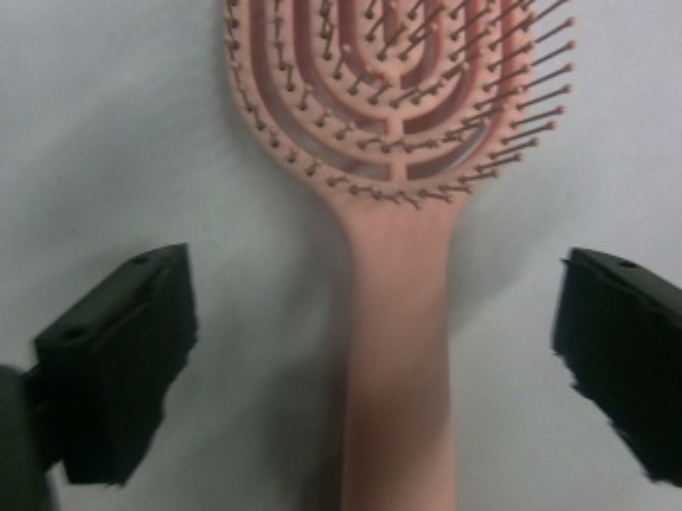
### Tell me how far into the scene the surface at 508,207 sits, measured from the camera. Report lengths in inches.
I'd say 4.8 in.

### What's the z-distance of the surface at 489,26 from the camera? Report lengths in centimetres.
The depth is 10.1 cm.

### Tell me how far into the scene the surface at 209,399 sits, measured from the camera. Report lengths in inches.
Somewhere near 4.7 in.

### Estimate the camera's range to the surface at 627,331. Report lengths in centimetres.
Approximately 7.5 cm.

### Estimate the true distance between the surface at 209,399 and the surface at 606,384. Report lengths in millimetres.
Roughly 90 mm.

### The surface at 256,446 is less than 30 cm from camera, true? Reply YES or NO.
YES

